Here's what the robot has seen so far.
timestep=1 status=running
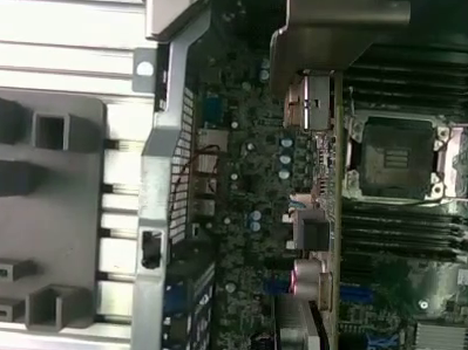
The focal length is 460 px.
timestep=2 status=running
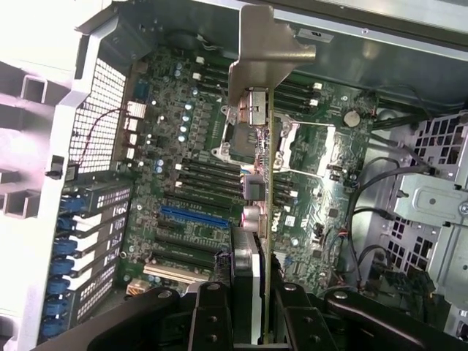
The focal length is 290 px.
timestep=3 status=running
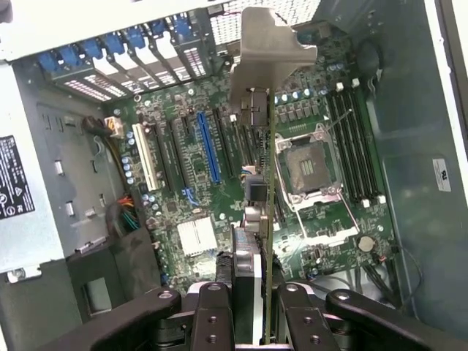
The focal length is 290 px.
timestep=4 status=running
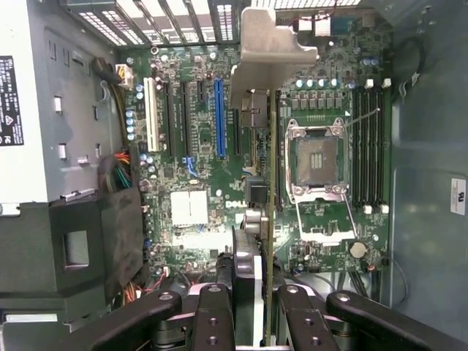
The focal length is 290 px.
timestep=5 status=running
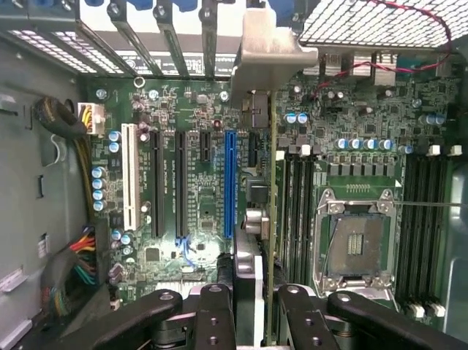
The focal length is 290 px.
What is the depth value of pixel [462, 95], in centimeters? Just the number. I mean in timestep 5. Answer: 25.3
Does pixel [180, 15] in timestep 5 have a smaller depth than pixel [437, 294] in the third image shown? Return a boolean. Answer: true
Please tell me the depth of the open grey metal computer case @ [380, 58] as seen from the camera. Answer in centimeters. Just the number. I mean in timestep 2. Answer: 25.7
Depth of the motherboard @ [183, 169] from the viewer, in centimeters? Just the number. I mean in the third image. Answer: 37.2
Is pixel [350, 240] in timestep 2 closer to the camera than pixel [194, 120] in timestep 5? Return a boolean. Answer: false
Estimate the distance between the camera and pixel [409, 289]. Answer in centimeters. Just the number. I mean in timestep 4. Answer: 31.8
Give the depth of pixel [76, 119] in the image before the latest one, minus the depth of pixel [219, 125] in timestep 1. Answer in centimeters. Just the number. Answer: -13.0
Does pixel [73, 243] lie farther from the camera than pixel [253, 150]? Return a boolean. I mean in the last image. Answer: false
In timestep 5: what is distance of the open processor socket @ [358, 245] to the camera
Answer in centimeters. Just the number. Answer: 26.3
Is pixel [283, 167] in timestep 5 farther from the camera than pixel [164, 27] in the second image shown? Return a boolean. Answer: false
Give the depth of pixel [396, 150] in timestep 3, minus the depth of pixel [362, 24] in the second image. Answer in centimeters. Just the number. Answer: 10.5
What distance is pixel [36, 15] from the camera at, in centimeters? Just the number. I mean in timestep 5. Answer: 12.4
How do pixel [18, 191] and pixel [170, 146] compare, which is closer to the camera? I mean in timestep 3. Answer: pixel [18, 191]
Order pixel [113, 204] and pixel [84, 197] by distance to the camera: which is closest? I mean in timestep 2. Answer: pixel [84, 197]
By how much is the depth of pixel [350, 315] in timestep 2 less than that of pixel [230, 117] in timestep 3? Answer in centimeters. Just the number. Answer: 27.3
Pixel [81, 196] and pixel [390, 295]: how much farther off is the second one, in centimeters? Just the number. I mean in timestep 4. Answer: 10.4
